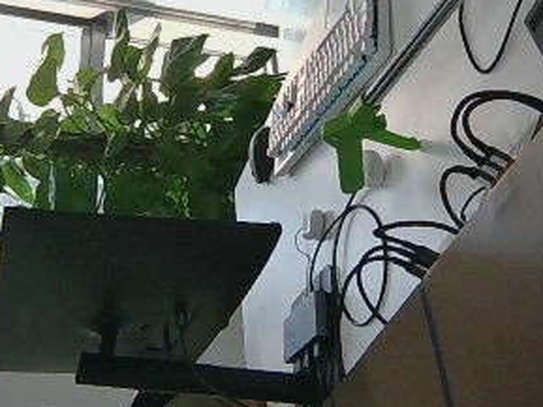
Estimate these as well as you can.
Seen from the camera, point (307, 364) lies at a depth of 124.0 centimetres.
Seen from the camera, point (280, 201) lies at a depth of 151.2 centimetres.
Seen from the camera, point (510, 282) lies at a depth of 67.4 centimetres.
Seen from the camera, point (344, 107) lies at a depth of 126.5 centimetres.
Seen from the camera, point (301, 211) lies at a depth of 139.5 centimetres.
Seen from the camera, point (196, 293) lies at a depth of 112.5 centimetres.
